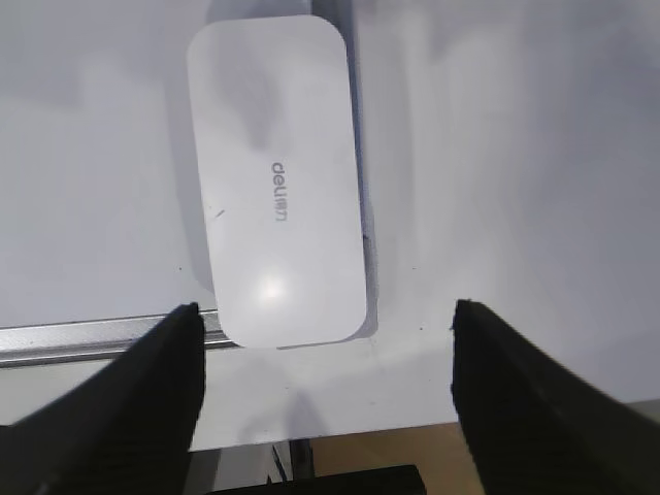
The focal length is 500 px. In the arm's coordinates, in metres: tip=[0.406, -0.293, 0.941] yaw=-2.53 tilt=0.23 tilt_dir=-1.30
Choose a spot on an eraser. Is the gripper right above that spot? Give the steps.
Eraser: at (276, 186)
Where the gripper would land: (307, 248)
Offset right in the picture ≈ -0.012 m
Offset up in the picture ≈ 0.024 m
Picture right, in the arm's axes = (cos(yaw), sin(yaw)) = (cos(-2.53), sin(-2.53)) = (-0.819, -0.574)
Picture up, in the arm's axes = (-sin(yaw), cos(yaw)) = (0.574, -0.819)
Move = offset right × picture right + offset up × picture up = -0.012 × (-0.819, -0.574) + 0.024 × (0.574, -0.819) = (0.024, -0.013) m
Target = tip + move = (0.406, -0.293) + (0.024, -0.013) = (0.430, -0.306) m
Distance to move = √(0.024² + (-0.013)²) = 0.027 m
Lined up (within 0.02 m)? 0.027 ≥ 0.02, so no
